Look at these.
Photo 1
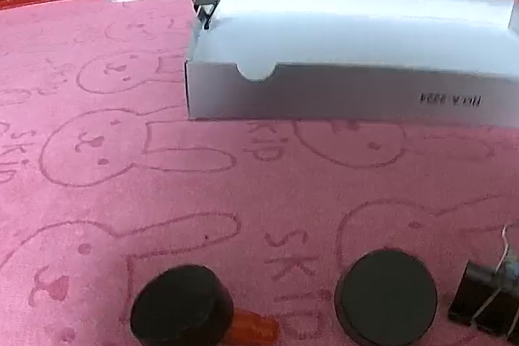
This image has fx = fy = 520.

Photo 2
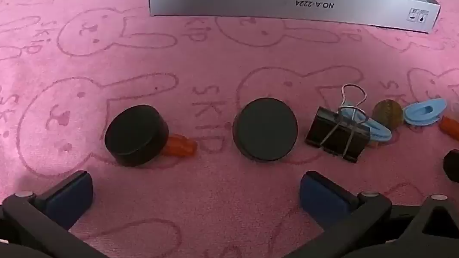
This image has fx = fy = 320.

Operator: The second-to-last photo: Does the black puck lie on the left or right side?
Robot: right
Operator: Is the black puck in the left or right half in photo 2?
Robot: left
